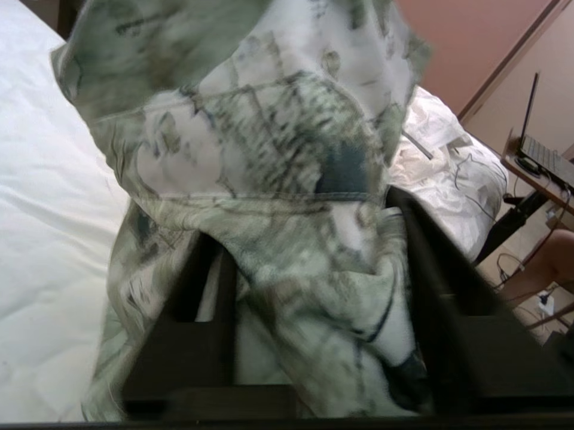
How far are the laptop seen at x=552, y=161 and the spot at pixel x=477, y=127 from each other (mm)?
The laptop seen at x=552, y=161 and the spot at pixel x=477, y=127 sit about 2908 mm from each other.

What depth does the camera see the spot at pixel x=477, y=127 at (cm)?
The spot at pixel x=477, y=127 sits 387.9 cm from the camera.

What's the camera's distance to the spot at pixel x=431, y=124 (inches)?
From the lens, the spot at pixel x=431, y=124 is about 52.5 in away.

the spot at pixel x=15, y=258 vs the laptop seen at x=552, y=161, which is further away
Of the pair the spot at pixel x=15, y=258 and the laptop seen at x=552, y=161, the one farther out is the laptop seen at x=552, y=161.

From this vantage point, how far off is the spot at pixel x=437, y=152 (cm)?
The spot at pixel x=437, y=152 sits 126.1 cm from the camera.

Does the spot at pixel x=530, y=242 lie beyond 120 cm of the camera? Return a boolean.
True

